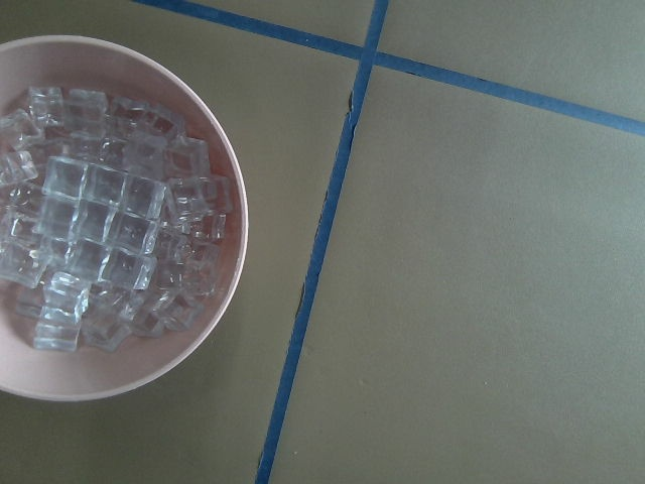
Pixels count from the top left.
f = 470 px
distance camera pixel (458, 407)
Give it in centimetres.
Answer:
About 36.4 centimetres.
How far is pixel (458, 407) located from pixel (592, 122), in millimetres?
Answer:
It's about 243 millimetres.
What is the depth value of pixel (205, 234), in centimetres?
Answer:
30.1 centimetres or so.
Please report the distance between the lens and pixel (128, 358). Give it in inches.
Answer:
11.6 inches.
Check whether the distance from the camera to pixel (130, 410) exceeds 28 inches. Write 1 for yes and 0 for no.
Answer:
0
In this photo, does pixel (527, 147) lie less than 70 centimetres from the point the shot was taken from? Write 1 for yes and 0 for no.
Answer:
1
